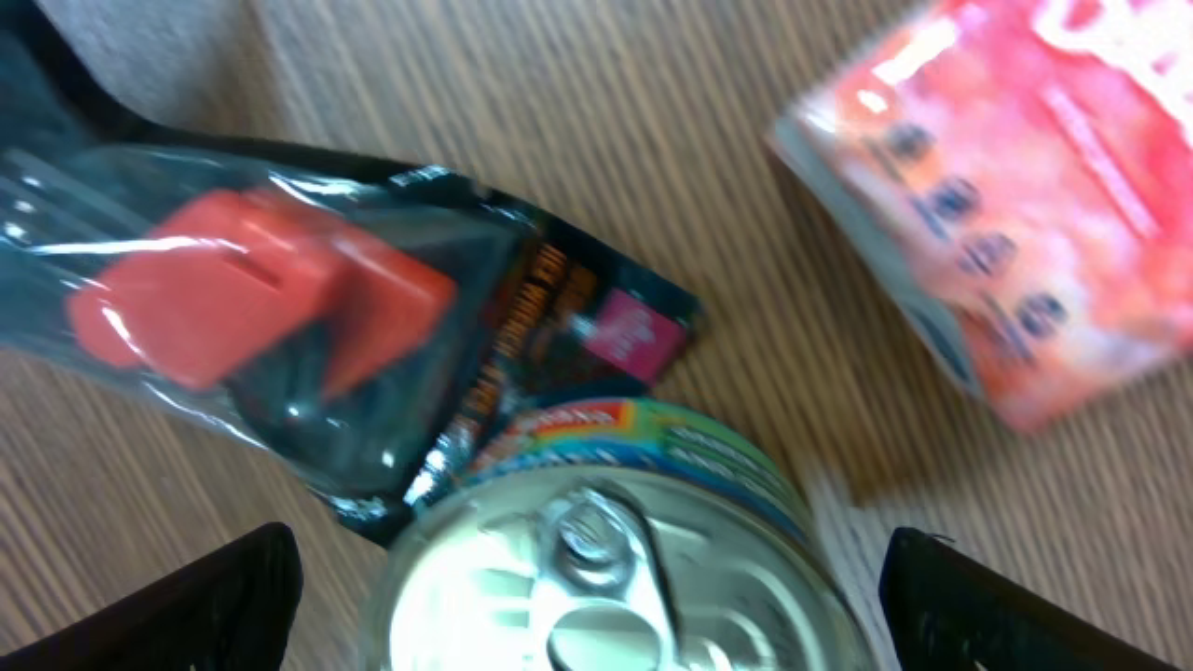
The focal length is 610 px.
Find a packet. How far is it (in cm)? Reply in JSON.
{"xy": [345, 304], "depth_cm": 9.7}
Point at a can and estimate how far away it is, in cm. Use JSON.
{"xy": [616, 552], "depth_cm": 7.6}
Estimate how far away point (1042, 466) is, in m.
0.101
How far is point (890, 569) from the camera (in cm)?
9.3
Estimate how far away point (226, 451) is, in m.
0.127
